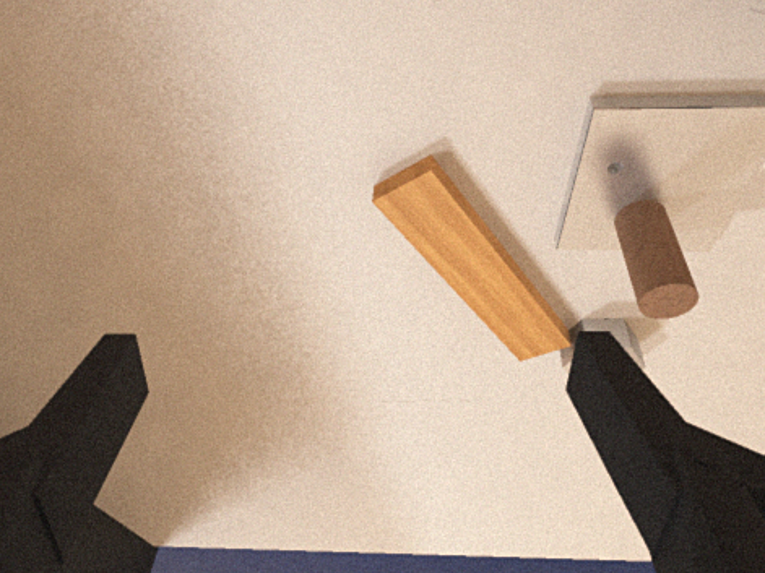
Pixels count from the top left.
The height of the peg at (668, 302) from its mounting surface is 49 mm.
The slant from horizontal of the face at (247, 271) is 0°.
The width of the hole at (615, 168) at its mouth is 6 mm.
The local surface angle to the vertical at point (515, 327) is 90°.
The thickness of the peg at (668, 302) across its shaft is 21 mm.
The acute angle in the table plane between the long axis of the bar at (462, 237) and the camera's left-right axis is 54°.
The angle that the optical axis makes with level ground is 41°.
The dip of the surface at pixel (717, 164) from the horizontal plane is 0°.
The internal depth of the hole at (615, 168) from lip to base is 4 mm.
